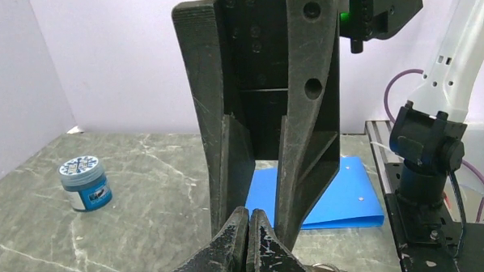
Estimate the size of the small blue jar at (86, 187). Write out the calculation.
Real span ≈ 8.7 cm
Edges: (77, 158), (93, 209)
Span in pixels = √((93 − 77)² + (209 − 158)²) = 53 px
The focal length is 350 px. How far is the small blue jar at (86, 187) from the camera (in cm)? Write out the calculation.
Depth = focal length × real span / span in pixels = 350 × 8.7 / 53 = 57.5 cm
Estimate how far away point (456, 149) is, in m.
0.433
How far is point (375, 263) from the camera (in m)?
0.442
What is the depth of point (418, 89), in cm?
44.6
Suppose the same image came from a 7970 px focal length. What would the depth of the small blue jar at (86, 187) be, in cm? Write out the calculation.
Depth = focal length × real span / span in pixels = 7970 × 8.7 / 53 = 1308.3 cm
